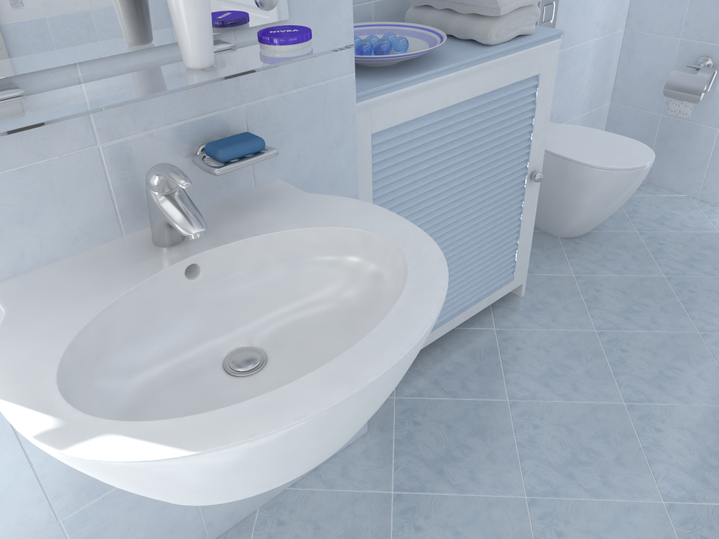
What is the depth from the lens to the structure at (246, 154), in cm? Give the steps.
Opposite edges: (193, 163), (263, 141)
Real size parallel to the image plane ≈ 12.2 cm
Apparent size = sqrt((263 - 193)^2 + (163 - 141)^2) = 73 px
Focal length ≈ 620 px
Distance = focal length * real size / apparent size = 620 * 12.2 / 73 = 103.6 cm
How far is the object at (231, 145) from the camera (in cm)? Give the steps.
Opposite edges: (207, 155), (263, 139)
Real size parallel to the image plane ≈ 9.6 cm
Apparent size = sqrt((263 - 207)^2 + (155 - 139)^2) = 58 px
Distance = focal length * real size / apparent size = 620 * 9.6 / 58 = 102.6 cm
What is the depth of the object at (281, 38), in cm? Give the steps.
Opposite edges: (257, 40), (312, 36)
Real size parallel to the image plane ≈ 8.3 cm
Apparent size = sqrt((312 - 257)^2 + (40 - 36)^2) = 55 px
Distance = focal length * real size / apparent size = 620 * 8.3 / 55 = 93.6 cm
